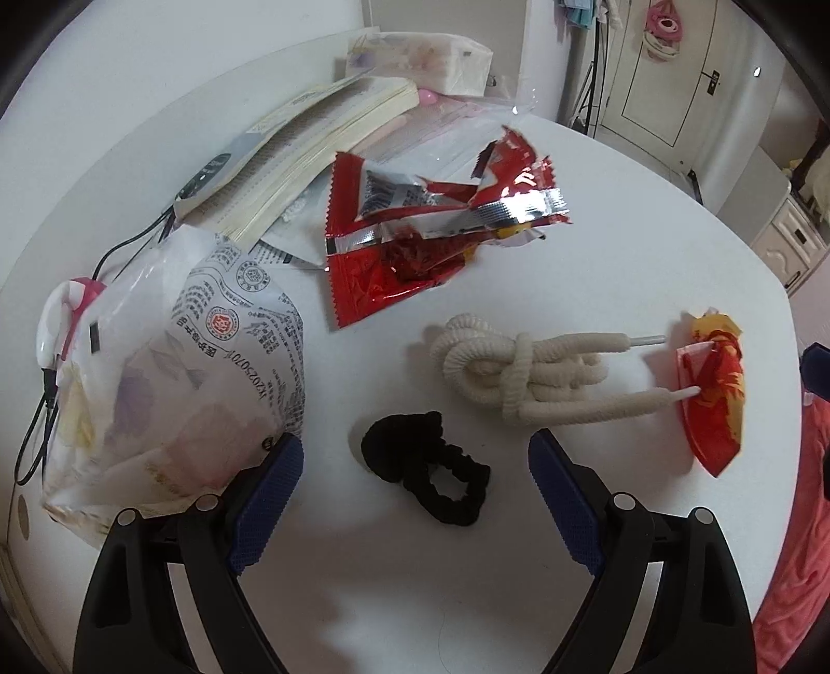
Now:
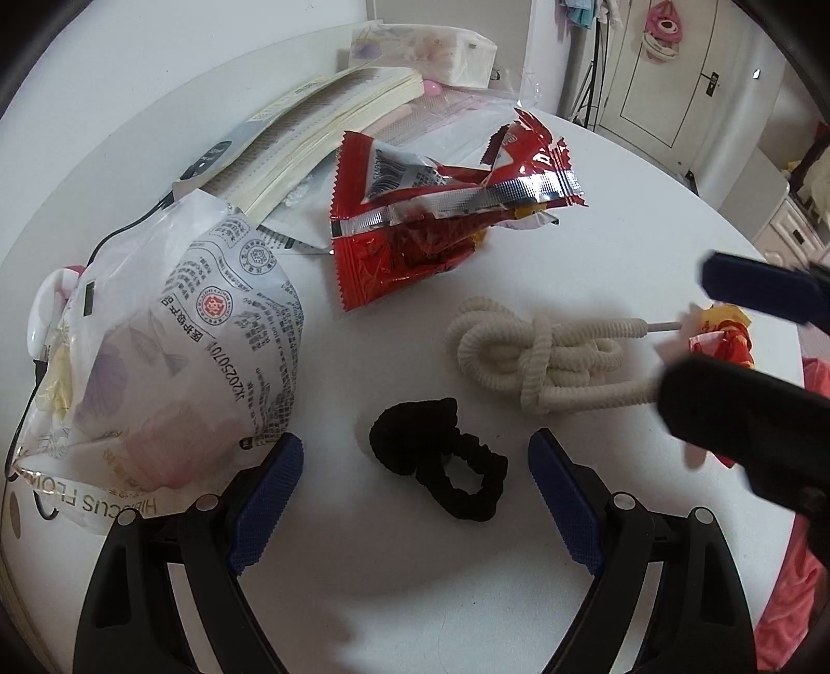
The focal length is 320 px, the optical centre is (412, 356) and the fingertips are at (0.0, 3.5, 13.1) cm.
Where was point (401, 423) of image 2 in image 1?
[390, 434]
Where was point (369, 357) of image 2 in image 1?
[363, 369]
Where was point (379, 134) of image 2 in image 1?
[375, 146]
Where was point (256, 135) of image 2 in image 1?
[254, 150]
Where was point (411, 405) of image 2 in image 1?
[399, 417]
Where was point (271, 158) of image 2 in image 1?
[269, 174]
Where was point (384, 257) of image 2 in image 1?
[376, 274]
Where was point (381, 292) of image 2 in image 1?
[373, 308]
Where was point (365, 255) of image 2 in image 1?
[358, 272]
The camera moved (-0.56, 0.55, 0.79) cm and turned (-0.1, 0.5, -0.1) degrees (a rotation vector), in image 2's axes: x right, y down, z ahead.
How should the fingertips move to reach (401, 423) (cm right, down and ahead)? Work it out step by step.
Match in image 1: (390, 434)
Lens distortion: small
Without the rotation = (390, 434) rotated by (0.1, -0.5, 0.1) degrees = (387, 433)
Parallax in x = 387 - 401 = -14 px
Pixels from centre = 387 - 412 = -25 px
Depth = (focal length × move right - pixels from centre × move ahead) / parallax = (320 × (-0.56) - (-25) × 0.79) / (-14) = (-179.2 - (-19.75)) / (-14) = -159.45 / (-14) = 11.4 cm
Right of the camera = (x - centre x) × depth / focal length = (401 - 412) × 11.4 / 320 = -0.4 cm
Down from the camera = (y - centre y) × depth / focal length = (423 - 356) × 11.4 / 320 = 2.4 cm
Offset = (right, down, depth) - fingertips = (-0.4, 2.4, 11.4) - (0.0, 3.5, 13.1) = (-0.4, -1.1, -1.7) cm
If I closed now, would that point be between the fingertips? maybe
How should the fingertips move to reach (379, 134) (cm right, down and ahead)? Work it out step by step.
Match in image 1: (375, 146)
Lens distortion: too large to triangulate
Estimated depth ≈ 19.5 cm
Right of the camera ≈ -2.5 cm
Down from the camera ≈ -16.6 cm
Offset = (right, down, depth) - fingertips = (-2.5, -16.6, 19.5) - (0.0, 3.5, 13.1) = (-2.5, -20.1, 6.4) cm
If I closed now, would that point be between the fingertips? no
